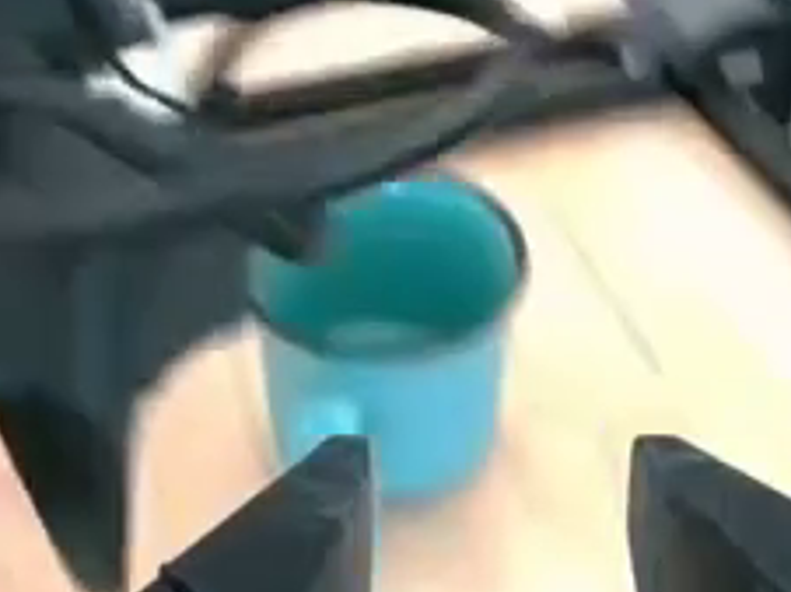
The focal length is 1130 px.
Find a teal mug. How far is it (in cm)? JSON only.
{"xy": [386, 313], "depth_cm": 48.6}
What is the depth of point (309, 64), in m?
0.694
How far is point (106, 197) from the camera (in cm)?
20.3
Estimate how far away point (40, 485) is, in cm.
28.2
